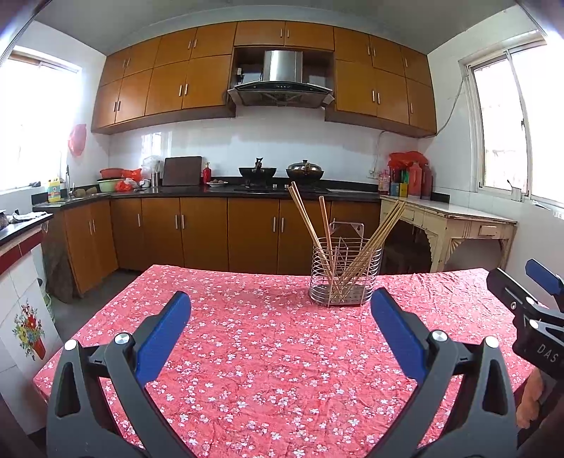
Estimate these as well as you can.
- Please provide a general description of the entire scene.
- The photo shows a kitchen with brown upper and lower cabinets, a dark countertop, pans beneath a range hood, and bright windows on both sides. In the foreground, a table covered with a red and white floral cloth holds a wire basket containing wooden sticks. Black gripper arms with blue pads extend into view from the lower left and right.
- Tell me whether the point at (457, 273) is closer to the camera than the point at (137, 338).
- no
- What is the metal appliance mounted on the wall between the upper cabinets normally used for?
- Extracting cooking smoke and fumes
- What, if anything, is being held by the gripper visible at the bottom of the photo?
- Nothing
